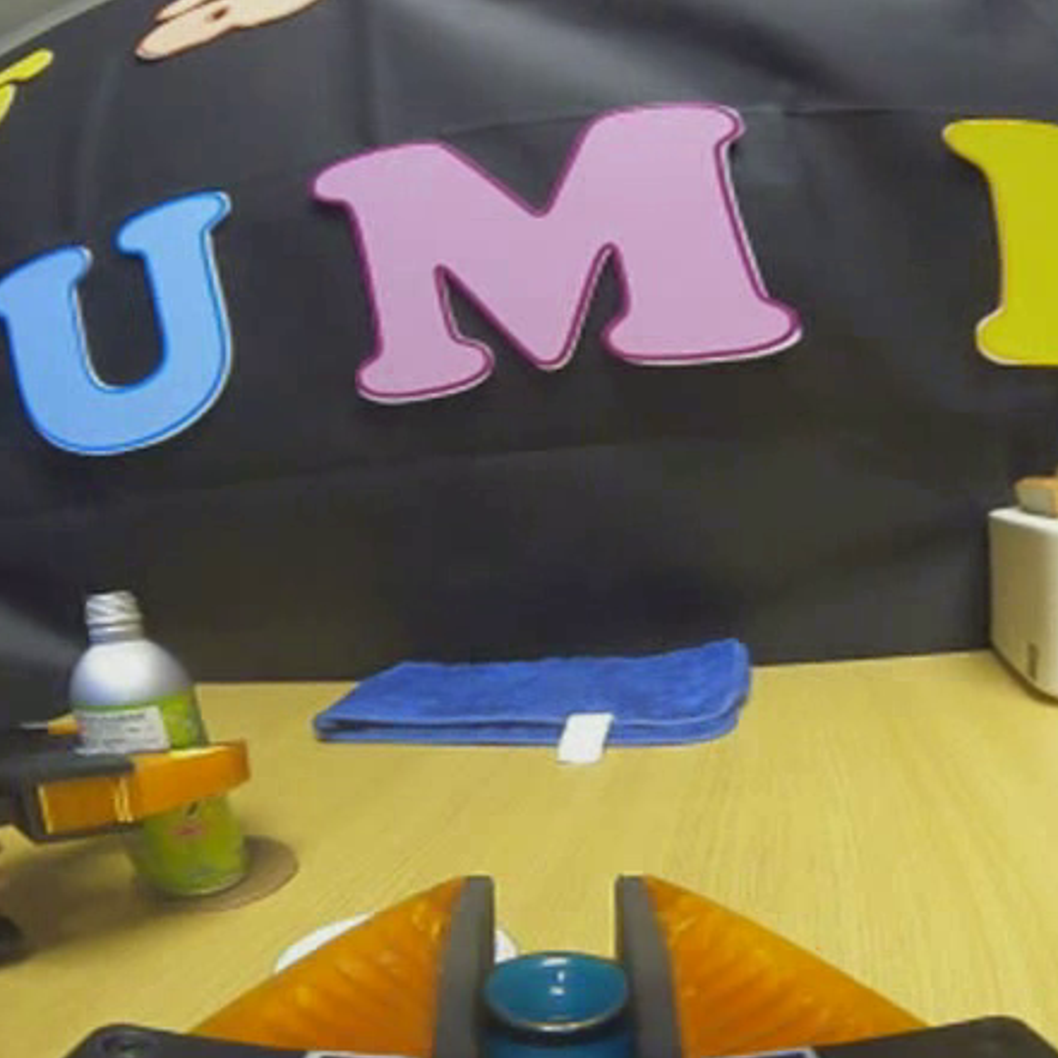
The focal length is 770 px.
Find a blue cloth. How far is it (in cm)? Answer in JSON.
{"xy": [670, 696], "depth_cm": 60.3}
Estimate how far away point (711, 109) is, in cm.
50.9
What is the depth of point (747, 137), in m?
0.513
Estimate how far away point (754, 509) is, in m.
0.641
